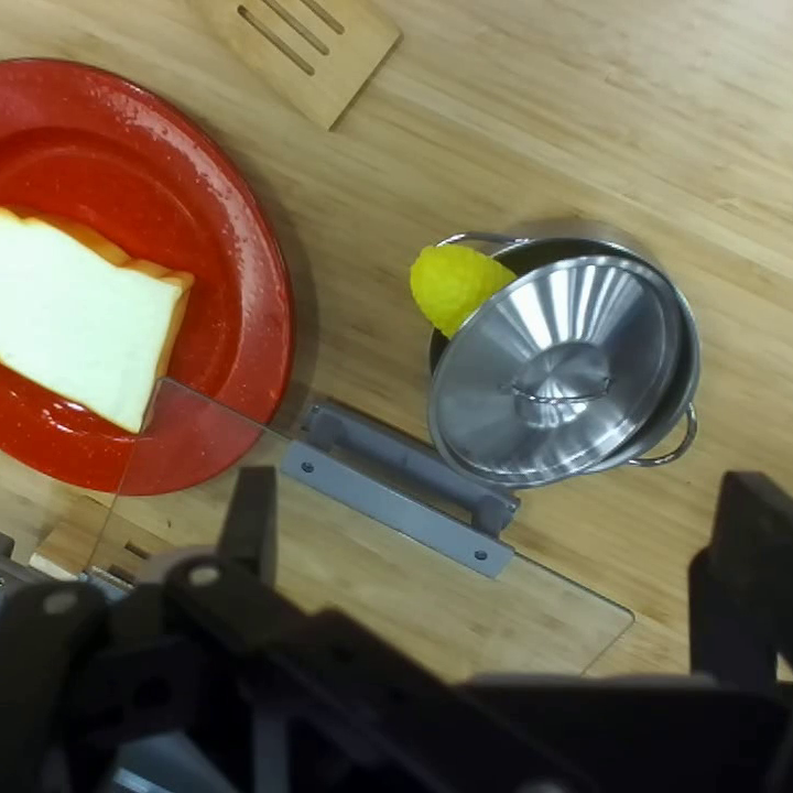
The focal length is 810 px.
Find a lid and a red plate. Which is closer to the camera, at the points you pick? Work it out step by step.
Lid: pixel (558, 361), depth ≈ 35.0 cm
Red plate: pixel (40, 136), depth ≈ 44.0 cm
Depths: 35.0 < 44.0
Closer to the camera: lid
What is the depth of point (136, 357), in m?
0.47
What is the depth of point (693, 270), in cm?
40.0
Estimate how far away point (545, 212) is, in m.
0.40
